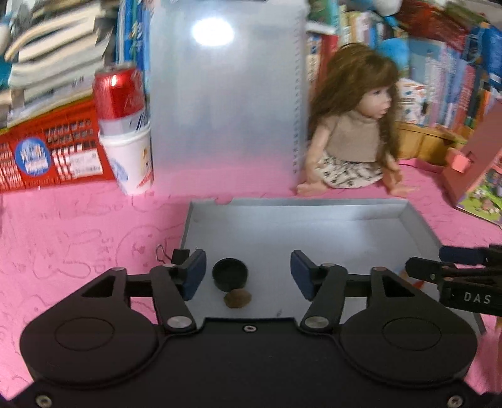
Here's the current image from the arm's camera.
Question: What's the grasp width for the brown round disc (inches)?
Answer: 0.9in.

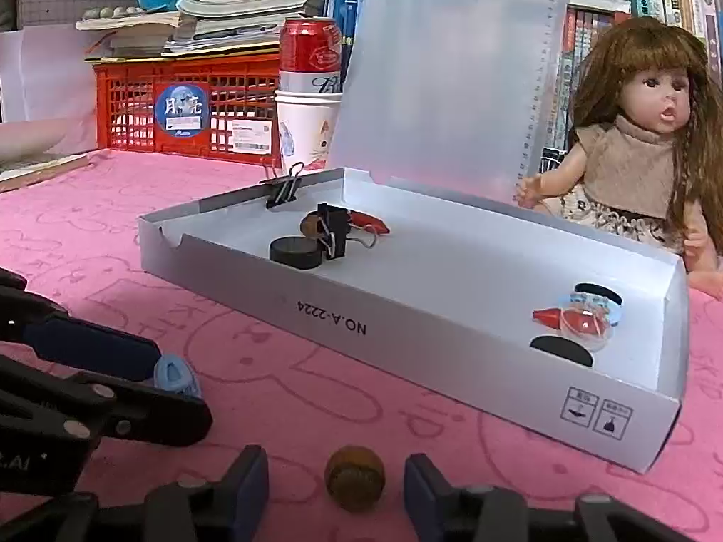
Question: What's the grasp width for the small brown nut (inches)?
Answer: 0.8in.

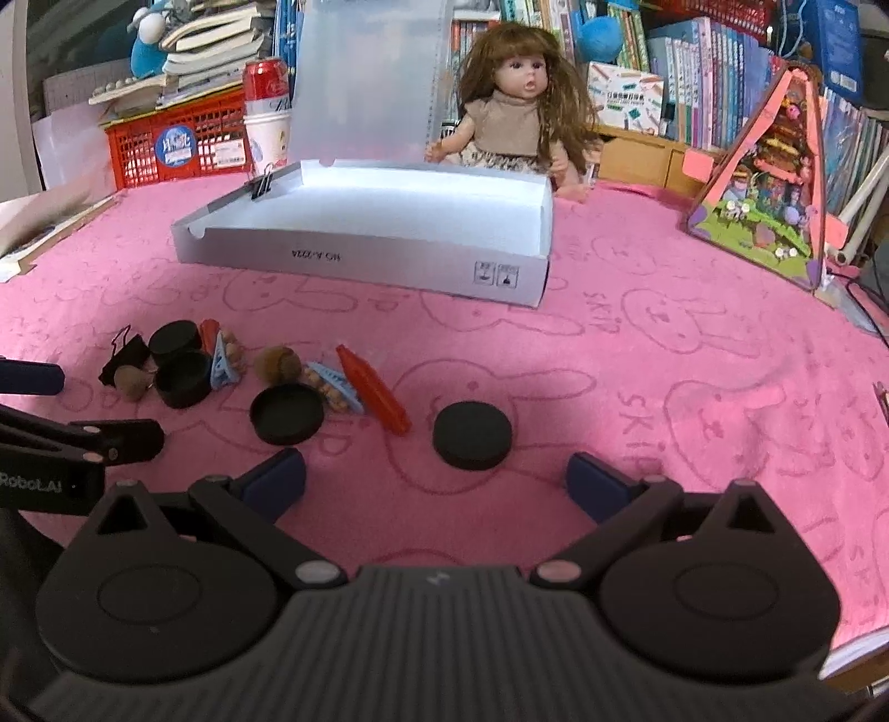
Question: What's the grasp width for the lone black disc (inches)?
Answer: 1.3in.

